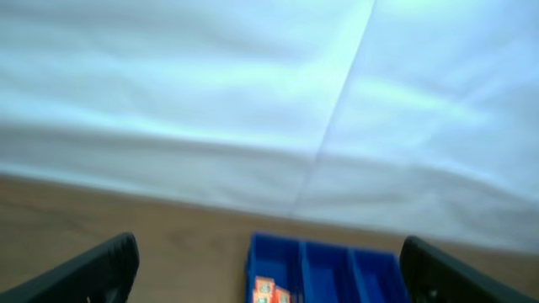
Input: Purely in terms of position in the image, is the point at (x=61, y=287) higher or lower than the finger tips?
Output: lower
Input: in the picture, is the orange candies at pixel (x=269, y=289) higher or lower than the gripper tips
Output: lower
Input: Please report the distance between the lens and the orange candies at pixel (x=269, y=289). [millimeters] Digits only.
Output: 486
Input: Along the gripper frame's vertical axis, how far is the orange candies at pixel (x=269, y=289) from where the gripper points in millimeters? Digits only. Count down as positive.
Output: 363
